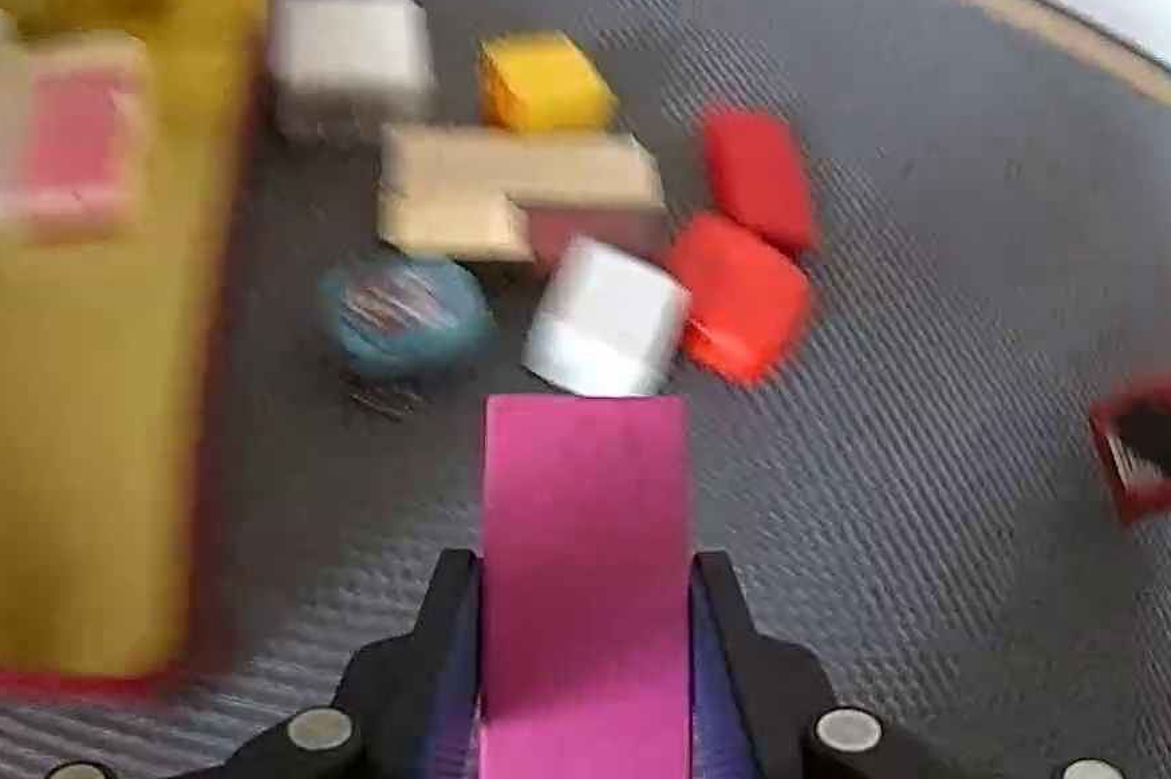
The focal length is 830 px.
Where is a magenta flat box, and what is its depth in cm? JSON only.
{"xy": [584, 569], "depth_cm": 11.3}
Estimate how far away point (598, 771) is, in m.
0.105
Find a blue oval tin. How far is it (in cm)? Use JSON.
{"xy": [403, 312], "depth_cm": 21.4}
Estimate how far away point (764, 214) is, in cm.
26.7
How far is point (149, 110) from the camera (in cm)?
24.7
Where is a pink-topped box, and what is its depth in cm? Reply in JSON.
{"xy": [74, 138], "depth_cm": 21.7}
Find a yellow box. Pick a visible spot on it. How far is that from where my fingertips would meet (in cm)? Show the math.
Where the fingertips would meet: at (581, 567), depth ≈ 13.1 cm
Yellow box: at (541, 83), depth ≈ 25.4 cm
Ahead = object depth − fingertip depth = 25.4 − 13.1 = 12.3 cm
Right of the fingertips ≈ -1.3 cm
Down from the fingertips ≈ -12.1 cm
Straight-line distance = √(ahead² + right² + down²) = √(12.3² + (-1.3)² + (-12.1)²) = 17.3 cm
